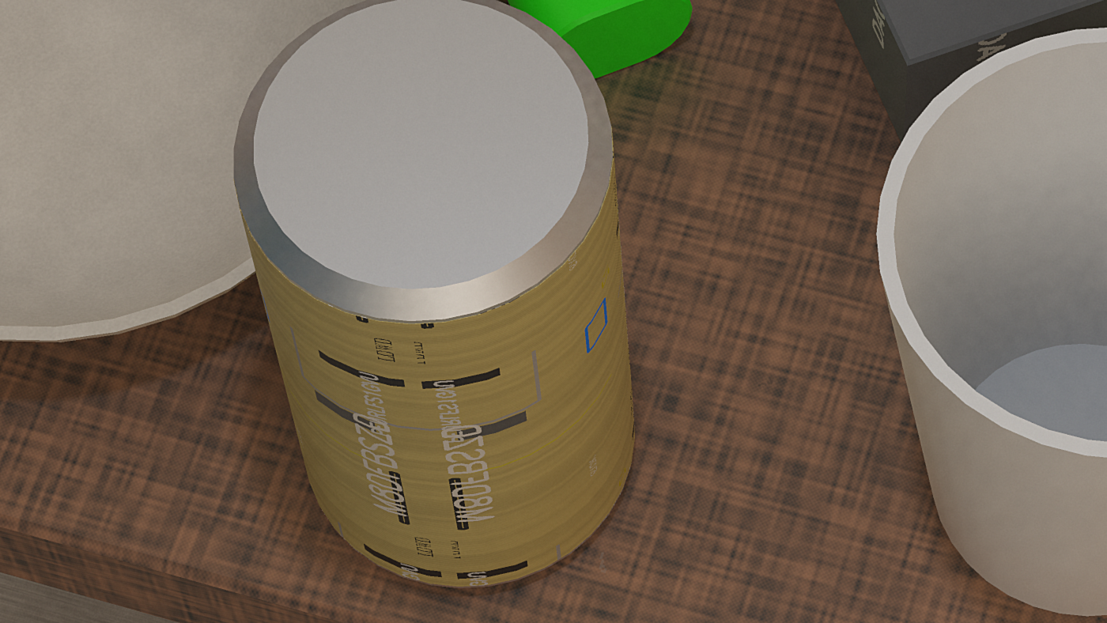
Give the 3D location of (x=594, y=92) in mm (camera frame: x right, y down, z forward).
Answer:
(7, -38, 673)

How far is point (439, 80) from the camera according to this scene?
0.673 metres

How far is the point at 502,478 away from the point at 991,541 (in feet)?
0.308

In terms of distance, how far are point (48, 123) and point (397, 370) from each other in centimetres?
16.6

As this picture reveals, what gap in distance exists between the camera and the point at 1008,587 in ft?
2.460

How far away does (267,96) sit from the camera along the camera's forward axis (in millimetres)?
673

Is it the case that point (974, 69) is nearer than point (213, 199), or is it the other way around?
point (974, 69)

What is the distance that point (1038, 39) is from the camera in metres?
0.697

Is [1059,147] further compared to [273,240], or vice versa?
[1059,147]

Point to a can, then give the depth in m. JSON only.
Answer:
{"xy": [443, 283], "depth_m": 0.654}

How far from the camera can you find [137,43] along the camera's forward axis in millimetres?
818

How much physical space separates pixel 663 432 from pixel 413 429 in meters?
0.093

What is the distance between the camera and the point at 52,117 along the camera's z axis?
811 millimetres

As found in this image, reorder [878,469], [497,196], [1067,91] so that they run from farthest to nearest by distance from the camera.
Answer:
1. [878,469]
2. [1067,91]
3. [497,196]

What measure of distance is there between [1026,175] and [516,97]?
0.110 m

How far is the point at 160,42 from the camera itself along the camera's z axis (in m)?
0.818

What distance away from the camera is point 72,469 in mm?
778

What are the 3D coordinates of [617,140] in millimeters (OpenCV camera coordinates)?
(13, -36, 806)
